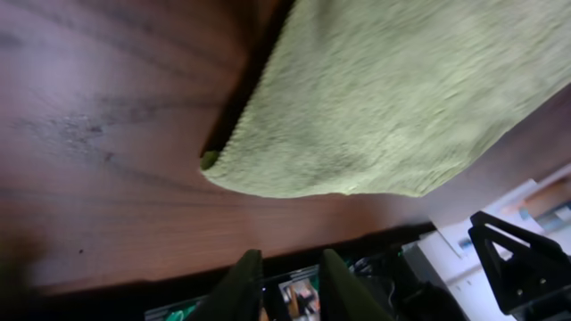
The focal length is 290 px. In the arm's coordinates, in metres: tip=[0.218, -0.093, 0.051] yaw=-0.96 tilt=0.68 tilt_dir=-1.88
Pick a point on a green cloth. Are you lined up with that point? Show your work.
Green cloth: pixel (401, 80)
Going straight down, the gripper lands at: (219, 123)
Offset right in the picture: about 0.101 m
Offset up in the picture: about -0.009 m (measured parallel to the ground, though from here the point appears above the landing spot)
Picture right, in the arm's axes = (cos(yaw), sin(yaw)) = (cos(-0.96), sin(-0.96)) = (0.574, -0.819)
Picture up, in the arm's axes = (-sin(yaw), cos(yaw)) = (0.819, 0.574)
Move = offset right * picture right + offset up * picture up = 0.101 * (0.574, -0.819) + (-0.009) * (0.819, 0.574) = (0.051, -0.088) m
Goal = tip + move = (0.218, -0.093) + (0.051, -0.088) = (0.269, -0.181) m
Length of the move = sqrt(0.051^2 + (-0.088)^2) = 0.102 m
Lined up (within 0.02 m)? 0.102 >= 0.02, so no
